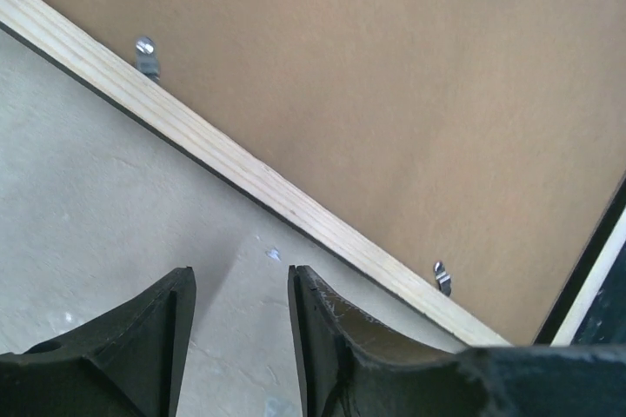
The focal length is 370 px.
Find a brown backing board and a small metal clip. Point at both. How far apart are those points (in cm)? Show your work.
Brown backing board: at (432, 110), depth: about 20.1 cm
Small metal clip: at (442, 277), depth: about 21.3 cm
Gap across the image: about 9.3 cm
Depth gap = 21.3 - 20.1 = 1.2 cm
Total distance = sqrt(gap across the image^2 + depth gap^2) = sqrt(9.3^2 + 1.2^2) = 9.4 cm
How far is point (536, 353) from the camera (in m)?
0.033
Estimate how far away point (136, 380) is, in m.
0.081
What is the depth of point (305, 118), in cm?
17.9
